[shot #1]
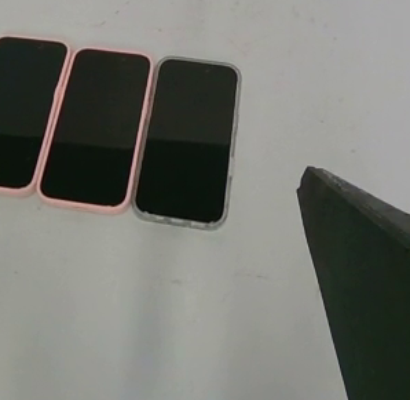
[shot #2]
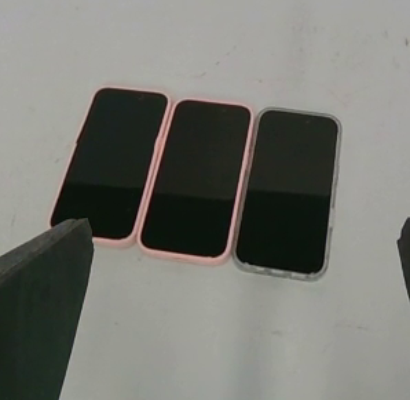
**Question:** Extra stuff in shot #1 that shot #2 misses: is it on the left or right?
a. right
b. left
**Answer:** a

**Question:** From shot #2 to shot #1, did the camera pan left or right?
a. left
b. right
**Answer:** b

